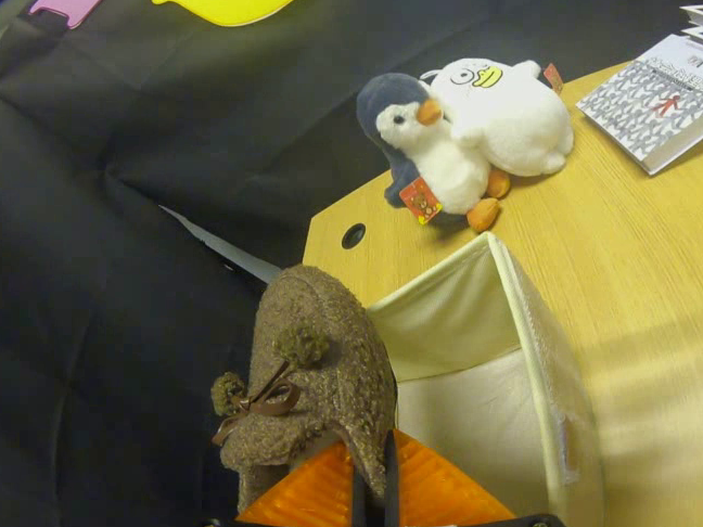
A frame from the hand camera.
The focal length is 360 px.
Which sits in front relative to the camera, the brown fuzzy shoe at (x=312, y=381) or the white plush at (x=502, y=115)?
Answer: The brown fuzzy shoe is the nearer one.
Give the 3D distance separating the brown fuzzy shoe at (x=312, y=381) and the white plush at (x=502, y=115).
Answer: I'd say 0.370 m.
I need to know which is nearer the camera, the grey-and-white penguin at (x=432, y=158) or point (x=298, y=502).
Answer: Point (x=298, y=502), by the look of it.
